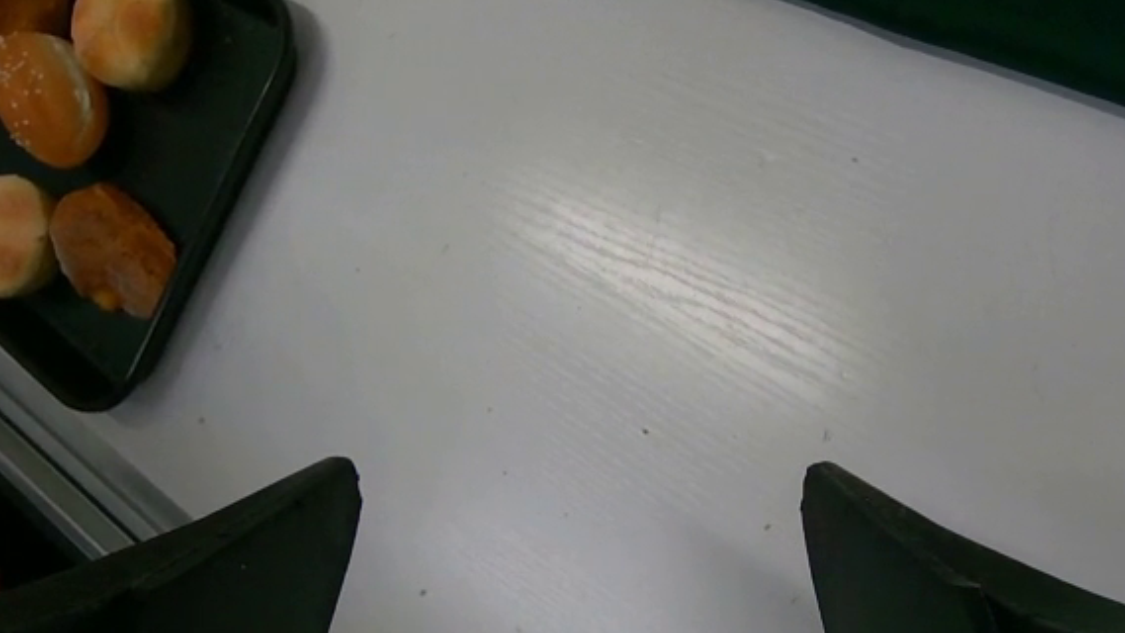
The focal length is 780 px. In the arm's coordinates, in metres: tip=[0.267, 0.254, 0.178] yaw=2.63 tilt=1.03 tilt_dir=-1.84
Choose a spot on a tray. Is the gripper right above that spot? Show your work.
Tray: pixel (252, 88)
Spot straight below the gripper: (751, 471)
Gap right in the picture ≈ -0.252 m
Gap up in the picture ≈ 0.196 m
Picture right, in the arm's axes = (cos(yaw), sin(yaw)) = (cos(2.63), sin(2.63)) = (-0.872, 0.490)
Picture up, in the arm's axes = (-sin(yaw), cos(yaw)) = (-0.490, -0.872)
Move = gap right × picture right + gap up × picture up = -0.252 × (-0.872, 0.490) + 0.196 × (-0.490, -0.872) = (0.124, -0.294) m
New position = tip + move = (0.267, 0.254) + (0.124, -0.294) = (0.391, -0.040) m
Distance to move = √(0.124² + (-0.294)²) = 0.319 m
Lined up (within 0.02 m)? 0.319 ≥ 0.02, so no
